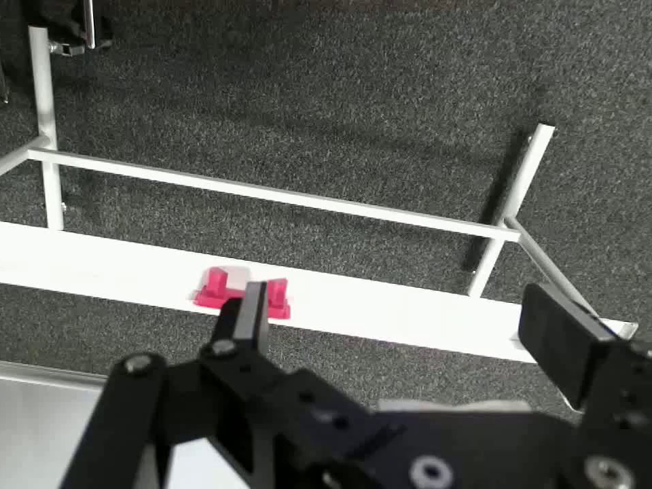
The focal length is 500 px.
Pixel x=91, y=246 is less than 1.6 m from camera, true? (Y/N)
Y

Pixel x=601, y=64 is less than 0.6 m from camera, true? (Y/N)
N

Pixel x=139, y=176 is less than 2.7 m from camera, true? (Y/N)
Y

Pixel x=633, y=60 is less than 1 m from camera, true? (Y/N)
N

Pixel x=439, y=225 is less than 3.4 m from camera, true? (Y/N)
Y

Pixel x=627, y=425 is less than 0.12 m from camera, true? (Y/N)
Y

